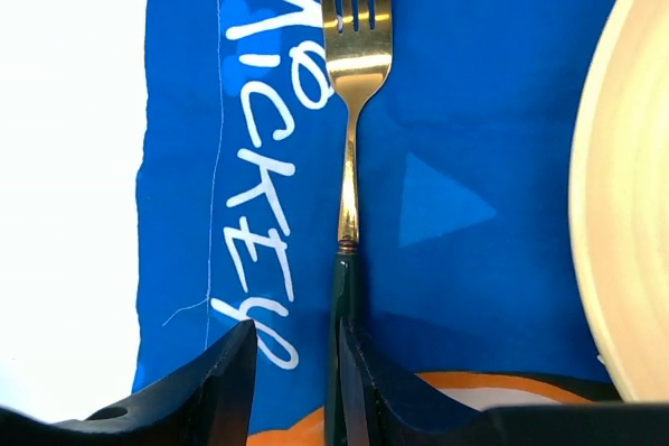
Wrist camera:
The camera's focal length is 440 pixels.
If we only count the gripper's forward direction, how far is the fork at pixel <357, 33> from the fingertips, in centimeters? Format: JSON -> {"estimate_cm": 7.3}
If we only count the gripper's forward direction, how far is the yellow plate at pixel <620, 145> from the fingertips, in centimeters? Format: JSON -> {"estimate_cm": 0.9}
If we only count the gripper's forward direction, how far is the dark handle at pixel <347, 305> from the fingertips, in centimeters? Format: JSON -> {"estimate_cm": 1.0}
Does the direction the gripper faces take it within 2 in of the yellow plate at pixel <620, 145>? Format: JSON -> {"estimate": false}
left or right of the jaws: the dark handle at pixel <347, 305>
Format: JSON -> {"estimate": "right"}
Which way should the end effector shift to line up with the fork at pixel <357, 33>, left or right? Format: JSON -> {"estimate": "right"}
